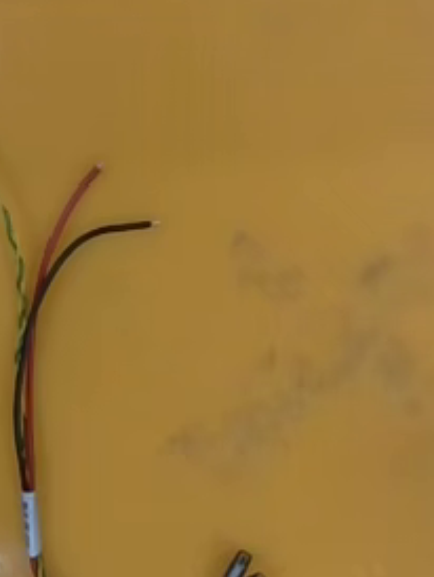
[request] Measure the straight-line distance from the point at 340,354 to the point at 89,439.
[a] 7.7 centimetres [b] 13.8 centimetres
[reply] [a] 7.7 centimetres
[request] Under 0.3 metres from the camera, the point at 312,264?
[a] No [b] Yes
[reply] [b] Yes
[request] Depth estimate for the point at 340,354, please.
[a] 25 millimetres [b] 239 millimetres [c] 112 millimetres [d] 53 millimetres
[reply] [b] 239 millimetres
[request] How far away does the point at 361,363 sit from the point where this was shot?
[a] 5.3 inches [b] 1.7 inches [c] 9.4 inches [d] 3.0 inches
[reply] [c] 9.4 inches
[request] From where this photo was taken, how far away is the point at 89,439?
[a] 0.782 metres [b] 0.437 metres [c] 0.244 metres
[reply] [c] 0.244 metres
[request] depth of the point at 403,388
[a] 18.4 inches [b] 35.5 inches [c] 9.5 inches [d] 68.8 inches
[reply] [c] 9.5 inches
